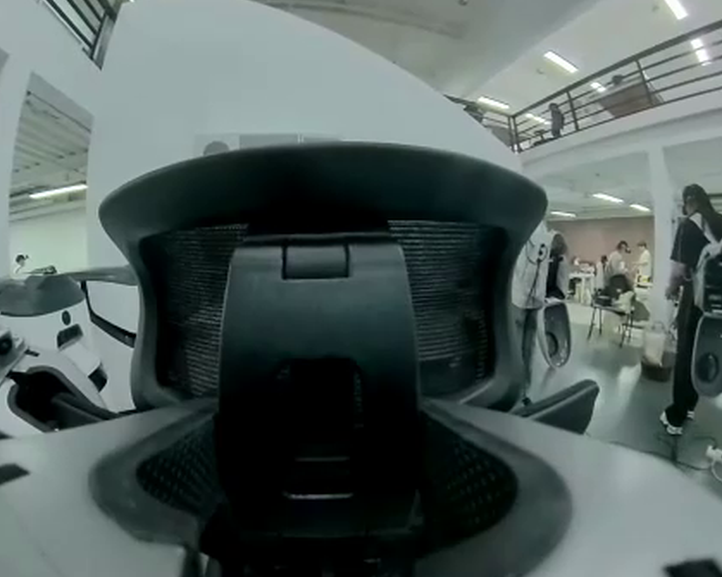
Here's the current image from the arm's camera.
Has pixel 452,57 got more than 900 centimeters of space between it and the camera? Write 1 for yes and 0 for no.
0

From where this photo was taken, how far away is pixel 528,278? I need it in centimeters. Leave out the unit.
176

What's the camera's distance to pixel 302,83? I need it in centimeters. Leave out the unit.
160

